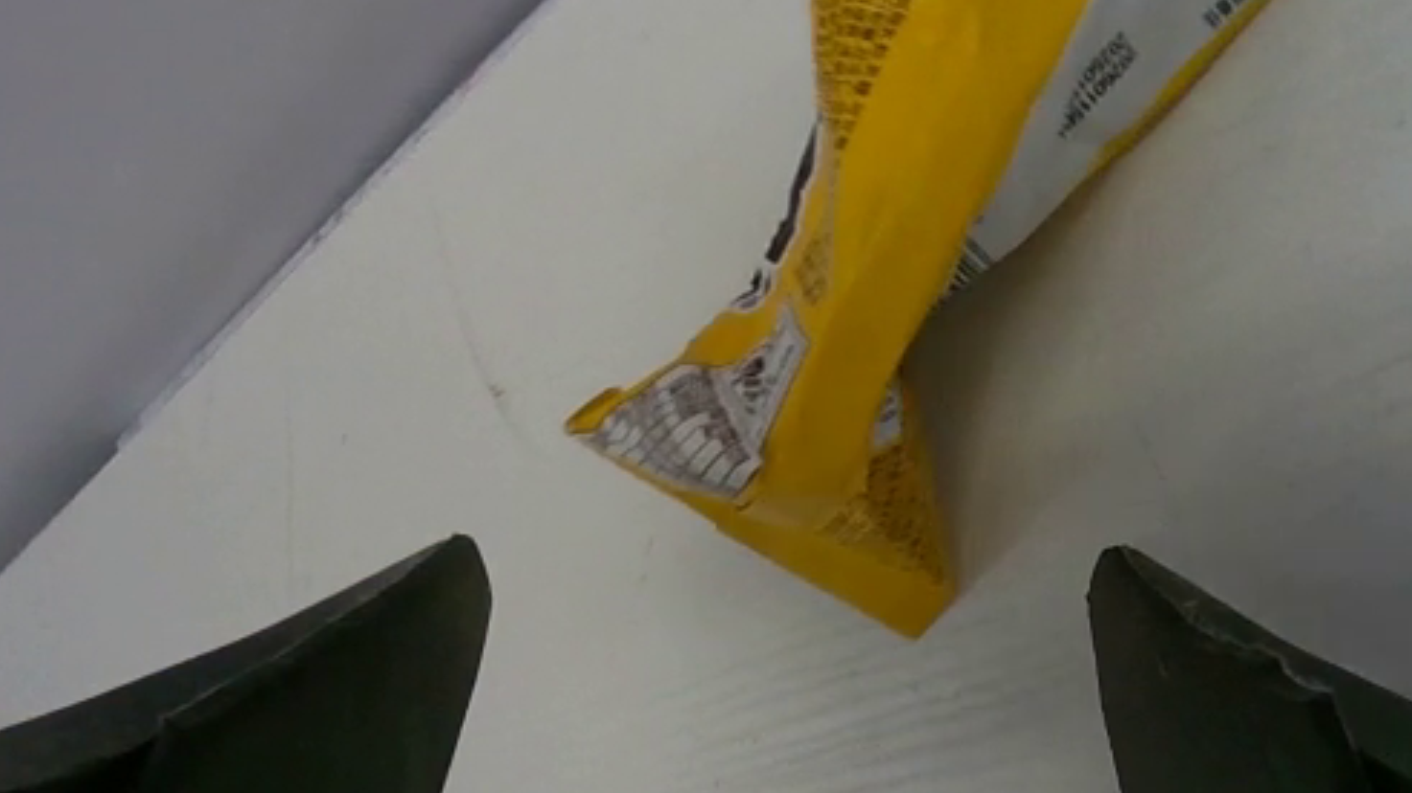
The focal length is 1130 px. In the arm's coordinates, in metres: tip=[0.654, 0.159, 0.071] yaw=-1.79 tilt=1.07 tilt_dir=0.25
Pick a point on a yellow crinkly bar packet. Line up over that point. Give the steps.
Yellow crinkly bar packet: pixel (979, 116)
Spot straight below the gripper: (901, 563)
Error right in the picture ≈ 0.028 m
Error up in the picture ≈ 0.057 m
Picture right, in the arm's axes = (cos(yaw), sin(yaw)) = (cos(-1.79), sin(-1.79)) = (-0.217, -0.976)
Picture up, in the arm's axes = (-sin(yaw), cos(yaw)) = (0.976, -0.217)
Move = error right * picture right + error up * picture up = 0.028 * (-0.217, -0.976) + 0.057 * (0.976, -0.217) = (0.050, -0.040) m
Goal = tip + move = (0.654, 0.159) + (0.050, -0.040) = (0.704, 0.119) m
Length of the move = sqrt(0.050^2 + (-0.040)^2) = 0.064 m
Lined up before moving (within 0.02 m)? 0.064 >= 0.02, so no
